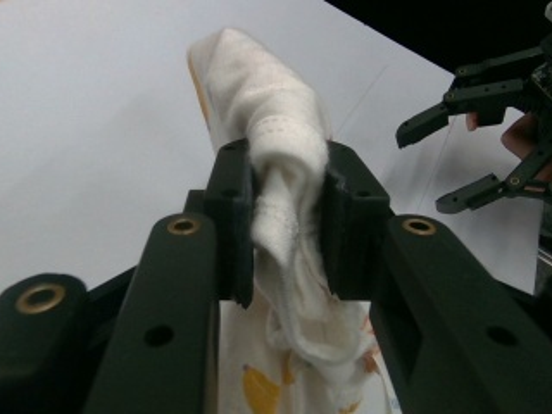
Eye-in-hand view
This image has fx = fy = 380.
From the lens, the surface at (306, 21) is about 17.0 inches away.
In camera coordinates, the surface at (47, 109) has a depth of 10.3 inches.
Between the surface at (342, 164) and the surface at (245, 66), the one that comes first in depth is the surface at (342, 164).
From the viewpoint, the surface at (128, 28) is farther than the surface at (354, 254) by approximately 9.7 inches.
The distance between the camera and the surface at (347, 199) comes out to 3.4 inches.
